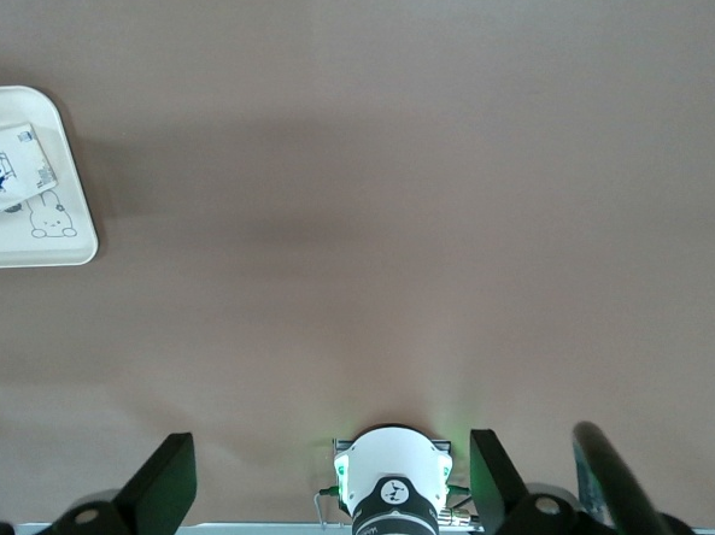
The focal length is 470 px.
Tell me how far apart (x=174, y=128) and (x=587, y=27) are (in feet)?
1.532

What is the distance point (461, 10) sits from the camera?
480 millimetres

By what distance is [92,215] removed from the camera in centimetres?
59.4

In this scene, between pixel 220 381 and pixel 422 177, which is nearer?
pixel 422 177

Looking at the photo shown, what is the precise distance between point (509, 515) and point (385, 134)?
18.94 inches

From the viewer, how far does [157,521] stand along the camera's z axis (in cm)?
12.2

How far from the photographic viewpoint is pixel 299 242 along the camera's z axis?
59.9 centimetres

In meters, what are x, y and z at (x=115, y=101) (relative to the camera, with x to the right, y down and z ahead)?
(-0.277, -0.190, 0.533)

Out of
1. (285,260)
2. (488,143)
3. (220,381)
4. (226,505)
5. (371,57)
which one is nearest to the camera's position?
(371,57)

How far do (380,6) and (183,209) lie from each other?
32.9 centimetres

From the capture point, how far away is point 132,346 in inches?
26.80

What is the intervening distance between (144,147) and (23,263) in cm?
24.6

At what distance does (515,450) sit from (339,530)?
354mm

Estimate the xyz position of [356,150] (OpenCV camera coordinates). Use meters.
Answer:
(-0.001, -0.137, 0.546)

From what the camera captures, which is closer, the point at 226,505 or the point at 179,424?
the point at 179,424

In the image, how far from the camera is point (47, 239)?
0.605 m

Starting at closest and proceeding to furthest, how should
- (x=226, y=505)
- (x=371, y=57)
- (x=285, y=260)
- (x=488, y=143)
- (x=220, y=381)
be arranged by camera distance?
(x=371, y=57) → (x=488, y=143) → (x=285, y=260) → (x=220, y=381) → (x=226, y=505)

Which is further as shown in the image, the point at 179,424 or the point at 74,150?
the point at 179,424

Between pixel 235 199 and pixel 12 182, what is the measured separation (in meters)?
0.234

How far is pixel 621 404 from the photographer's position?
0.691 meters

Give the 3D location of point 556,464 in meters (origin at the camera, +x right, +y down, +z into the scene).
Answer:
(0.323, 0.321, 0.748)

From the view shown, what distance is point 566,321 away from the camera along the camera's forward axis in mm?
633

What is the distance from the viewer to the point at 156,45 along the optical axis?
506 millimetres
